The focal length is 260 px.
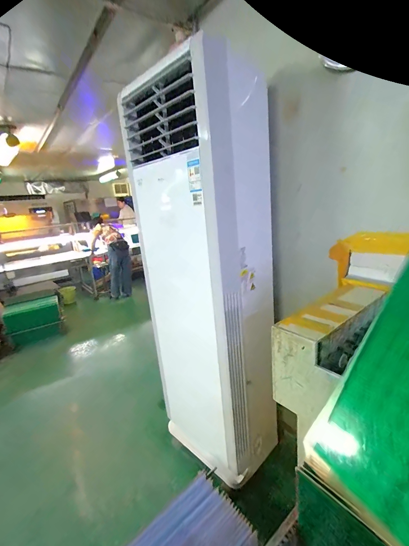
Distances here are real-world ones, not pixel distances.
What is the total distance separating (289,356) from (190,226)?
893 mm

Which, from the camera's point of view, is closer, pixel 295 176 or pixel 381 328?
pixel 381 328

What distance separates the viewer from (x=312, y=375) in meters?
0.746

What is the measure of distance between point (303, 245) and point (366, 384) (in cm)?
120.3

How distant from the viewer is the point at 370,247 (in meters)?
1.155

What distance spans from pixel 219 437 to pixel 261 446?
311mm

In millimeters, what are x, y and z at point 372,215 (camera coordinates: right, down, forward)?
(886, -304, 1387)

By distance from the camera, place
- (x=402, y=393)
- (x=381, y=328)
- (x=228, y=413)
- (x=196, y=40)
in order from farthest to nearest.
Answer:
(x=228, y=413) → (x=196, y=40) → (x=381, y=328) → (x=402, y=393)

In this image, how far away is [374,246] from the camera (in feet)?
3.754

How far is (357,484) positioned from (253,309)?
33.93 inches

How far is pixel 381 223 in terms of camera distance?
4.505 ft

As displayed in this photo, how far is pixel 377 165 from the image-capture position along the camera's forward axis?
1292mm

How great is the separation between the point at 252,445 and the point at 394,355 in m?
1.248

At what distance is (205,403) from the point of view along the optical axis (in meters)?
1.761

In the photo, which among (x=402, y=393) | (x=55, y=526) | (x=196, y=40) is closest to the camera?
(x=402, y=393)

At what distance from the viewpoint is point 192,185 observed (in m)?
1.103

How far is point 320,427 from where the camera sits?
502 mm

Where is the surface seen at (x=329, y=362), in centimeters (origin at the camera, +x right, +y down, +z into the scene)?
(37.7, 26.8, 79.2)

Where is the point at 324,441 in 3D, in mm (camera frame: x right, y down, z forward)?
(223, 312, 489)

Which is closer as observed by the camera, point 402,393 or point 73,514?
point 402,393

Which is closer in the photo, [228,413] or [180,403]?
[228,413]

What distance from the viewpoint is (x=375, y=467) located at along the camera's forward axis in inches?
16.51

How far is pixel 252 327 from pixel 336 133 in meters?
1.032
